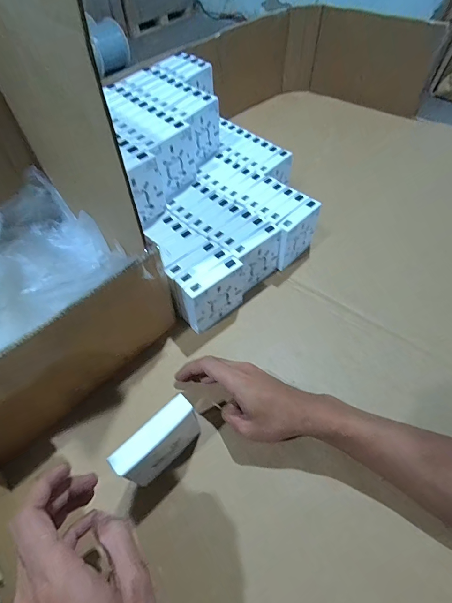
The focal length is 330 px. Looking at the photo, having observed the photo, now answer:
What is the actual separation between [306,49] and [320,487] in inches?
38.97

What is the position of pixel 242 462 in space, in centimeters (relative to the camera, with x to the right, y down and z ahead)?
(1.9, 17.9, 36.5)

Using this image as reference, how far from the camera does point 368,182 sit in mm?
662

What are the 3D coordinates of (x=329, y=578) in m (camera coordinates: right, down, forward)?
(0.097, 0.259, 0.306)

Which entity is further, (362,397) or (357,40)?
(357,40)

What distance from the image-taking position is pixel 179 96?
20.78 inches

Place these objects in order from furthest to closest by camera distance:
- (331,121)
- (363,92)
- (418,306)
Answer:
(363,92) → (331,121) → (418,306)

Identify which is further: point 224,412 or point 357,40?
point 357,40

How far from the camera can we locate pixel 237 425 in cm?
34.7

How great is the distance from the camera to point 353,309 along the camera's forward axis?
1.621 feet

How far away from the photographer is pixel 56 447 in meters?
0.377

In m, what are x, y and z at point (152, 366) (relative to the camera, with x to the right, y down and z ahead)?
(-0.099, 0.088, 0.444)

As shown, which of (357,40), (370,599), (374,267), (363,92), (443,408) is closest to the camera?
(370,599)

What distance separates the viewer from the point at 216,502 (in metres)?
0.342

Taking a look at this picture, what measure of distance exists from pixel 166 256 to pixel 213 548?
0.332 metres

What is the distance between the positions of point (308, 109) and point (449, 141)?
0.341m

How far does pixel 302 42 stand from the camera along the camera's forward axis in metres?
0.831

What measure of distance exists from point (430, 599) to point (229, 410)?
0.237 metres

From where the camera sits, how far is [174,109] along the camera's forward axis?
507mm

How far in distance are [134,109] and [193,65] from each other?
18.5cm

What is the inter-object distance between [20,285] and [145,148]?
24.9cm

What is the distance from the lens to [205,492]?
347 millimetres

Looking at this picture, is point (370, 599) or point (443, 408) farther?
point (443, 408)
